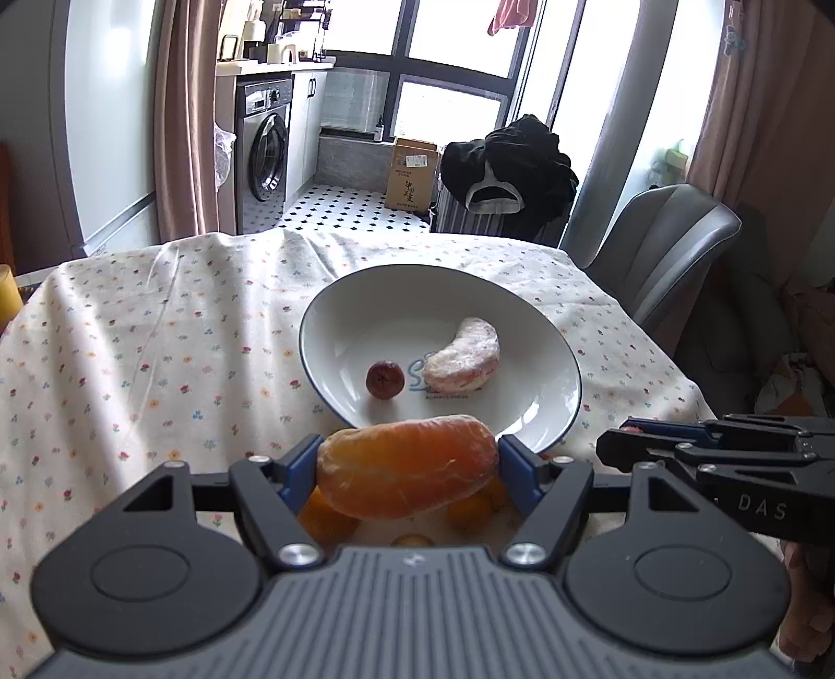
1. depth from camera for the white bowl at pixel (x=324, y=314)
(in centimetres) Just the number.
28.4
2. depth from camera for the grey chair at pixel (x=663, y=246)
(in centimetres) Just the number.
95.4
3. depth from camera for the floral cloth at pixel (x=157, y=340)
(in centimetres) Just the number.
27.0
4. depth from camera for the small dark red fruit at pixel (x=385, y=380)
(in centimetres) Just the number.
25.8
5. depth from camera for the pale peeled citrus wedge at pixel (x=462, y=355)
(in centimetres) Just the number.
29.0
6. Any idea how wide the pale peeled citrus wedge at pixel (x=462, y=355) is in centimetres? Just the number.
4.2
